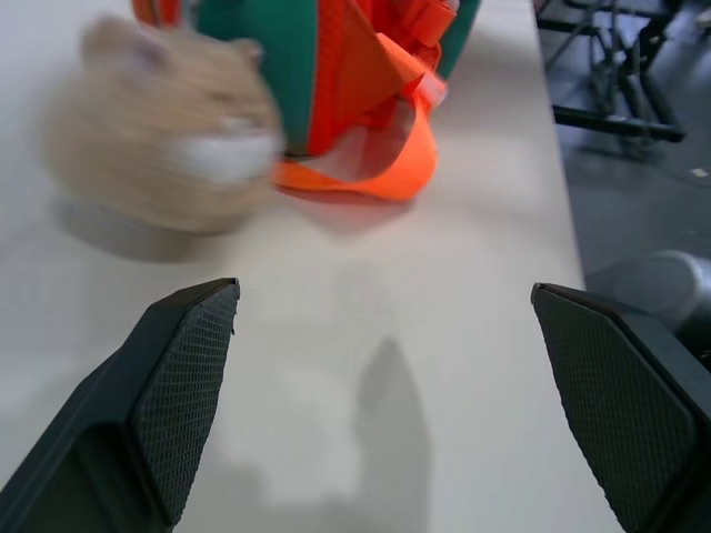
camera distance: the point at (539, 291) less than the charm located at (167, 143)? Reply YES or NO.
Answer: YES
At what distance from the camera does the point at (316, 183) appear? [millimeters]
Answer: about 203 mm
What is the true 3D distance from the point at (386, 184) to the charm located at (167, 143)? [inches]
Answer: about 3.6 in
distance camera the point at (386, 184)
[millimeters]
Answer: about 191 mm
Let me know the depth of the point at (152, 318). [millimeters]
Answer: about 76 mm
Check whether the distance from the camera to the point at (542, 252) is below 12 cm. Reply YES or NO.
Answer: NO
